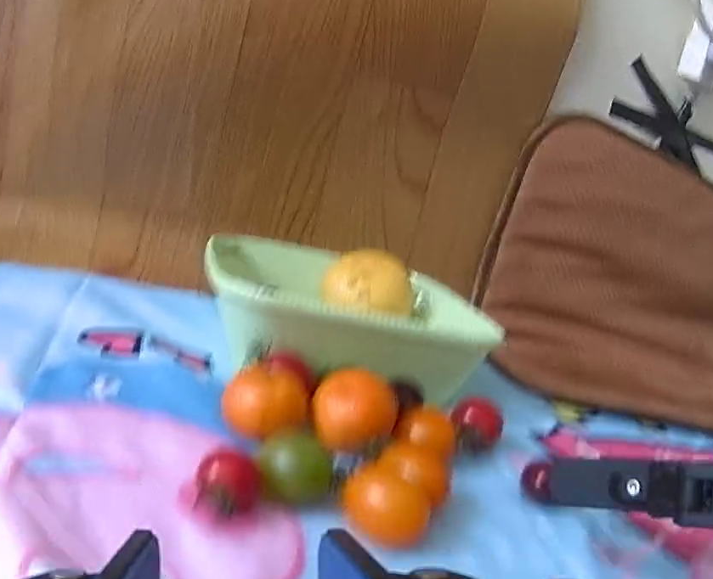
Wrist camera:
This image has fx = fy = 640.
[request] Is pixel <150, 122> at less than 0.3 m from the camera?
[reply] no
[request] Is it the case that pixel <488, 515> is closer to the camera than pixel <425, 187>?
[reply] yes
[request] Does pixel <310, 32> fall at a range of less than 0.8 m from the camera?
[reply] yes
